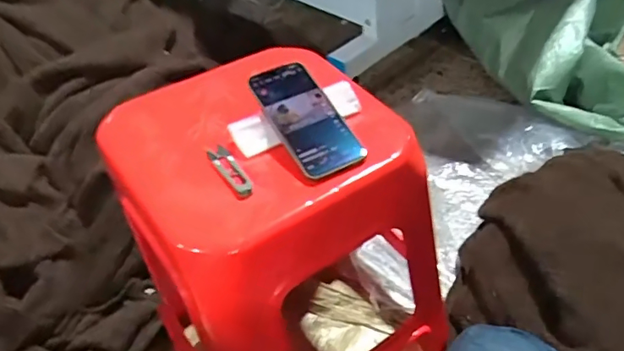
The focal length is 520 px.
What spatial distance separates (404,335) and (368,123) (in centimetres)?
35.0

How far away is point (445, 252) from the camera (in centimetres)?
109.3

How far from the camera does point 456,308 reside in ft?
2.96

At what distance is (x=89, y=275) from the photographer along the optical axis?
1.03 metres

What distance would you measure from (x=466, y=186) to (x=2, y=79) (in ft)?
3.15

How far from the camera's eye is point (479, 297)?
84.8cm

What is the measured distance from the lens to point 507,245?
82.1cm

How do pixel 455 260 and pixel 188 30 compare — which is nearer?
pixel 455 260

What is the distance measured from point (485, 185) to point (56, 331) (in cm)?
93.6

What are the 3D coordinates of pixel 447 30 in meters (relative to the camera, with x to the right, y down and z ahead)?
(0.457, -0.480, 1.717)

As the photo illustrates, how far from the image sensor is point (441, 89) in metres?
1.58

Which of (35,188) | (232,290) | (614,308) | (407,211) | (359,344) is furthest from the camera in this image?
(35,188)

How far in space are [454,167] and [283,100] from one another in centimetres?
76.7

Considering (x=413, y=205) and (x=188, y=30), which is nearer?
(x=413, y=205)

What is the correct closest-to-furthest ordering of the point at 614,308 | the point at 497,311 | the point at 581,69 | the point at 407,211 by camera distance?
the point at 407,211, the point at 614,308, the point at 497,311, the point at 581,69

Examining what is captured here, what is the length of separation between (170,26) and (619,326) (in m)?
1.14

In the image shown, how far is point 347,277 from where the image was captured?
1.09 meters

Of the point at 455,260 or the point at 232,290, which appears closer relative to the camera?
the point at 232,290

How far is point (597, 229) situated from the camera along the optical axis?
78.0 cm

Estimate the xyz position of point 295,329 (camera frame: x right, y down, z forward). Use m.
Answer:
(-0.029, 0.309, 1.037)

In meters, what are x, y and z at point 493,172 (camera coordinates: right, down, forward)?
(0.461, -0.010, 1.256)

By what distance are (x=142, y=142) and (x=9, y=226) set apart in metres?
0.48

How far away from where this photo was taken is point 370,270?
1.09m
